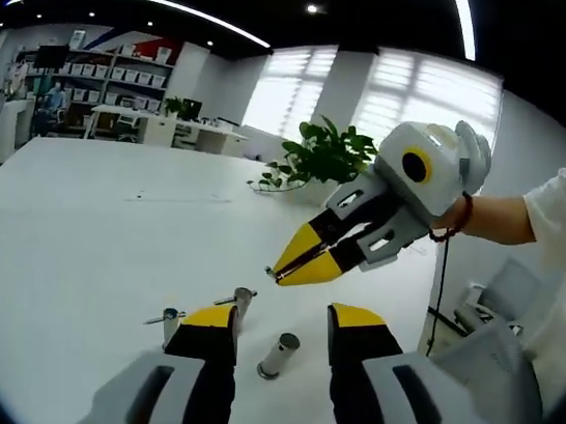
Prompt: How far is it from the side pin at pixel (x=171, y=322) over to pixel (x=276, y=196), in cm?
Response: 69.0 cm

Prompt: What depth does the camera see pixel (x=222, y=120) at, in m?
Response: 3.769 m

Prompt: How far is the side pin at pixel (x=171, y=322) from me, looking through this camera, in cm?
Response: 15.0 cm

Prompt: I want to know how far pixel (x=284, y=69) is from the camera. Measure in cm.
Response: 362.3 cm

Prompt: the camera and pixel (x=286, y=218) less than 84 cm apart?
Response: yes

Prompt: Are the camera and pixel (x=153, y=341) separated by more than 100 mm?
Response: yes

